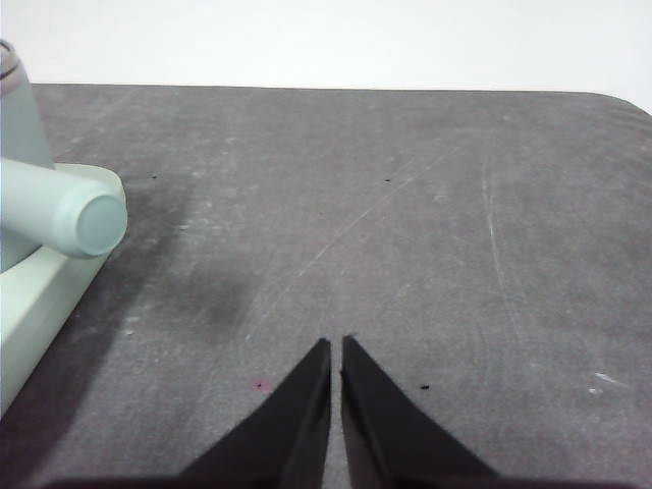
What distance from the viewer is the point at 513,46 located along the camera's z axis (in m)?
0.632

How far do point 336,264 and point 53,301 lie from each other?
0.177 m

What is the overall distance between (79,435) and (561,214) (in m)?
0.385

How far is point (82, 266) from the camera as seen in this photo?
26.2cm

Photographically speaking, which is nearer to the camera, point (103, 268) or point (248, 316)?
point (248, 316)

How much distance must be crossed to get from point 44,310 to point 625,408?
301 mm

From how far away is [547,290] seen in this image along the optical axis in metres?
0.318

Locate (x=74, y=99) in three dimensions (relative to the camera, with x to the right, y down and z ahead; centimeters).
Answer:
(-34.0, -18.9, 60.6)

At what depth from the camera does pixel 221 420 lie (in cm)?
23.1

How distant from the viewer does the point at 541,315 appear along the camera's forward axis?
298mm

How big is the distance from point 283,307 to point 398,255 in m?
0.100

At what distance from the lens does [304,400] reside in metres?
0.087

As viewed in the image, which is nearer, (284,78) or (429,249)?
(429,249)

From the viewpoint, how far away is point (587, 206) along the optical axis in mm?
414

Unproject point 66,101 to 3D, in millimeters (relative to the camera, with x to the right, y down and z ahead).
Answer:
(-348, -185, 602)

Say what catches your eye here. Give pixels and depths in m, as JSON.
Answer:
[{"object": "pot", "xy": [17, 122], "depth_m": 0.229}]

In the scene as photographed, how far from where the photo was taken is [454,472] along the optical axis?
0.218ft

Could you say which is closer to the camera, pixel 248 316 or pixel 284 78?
pixel 248 316
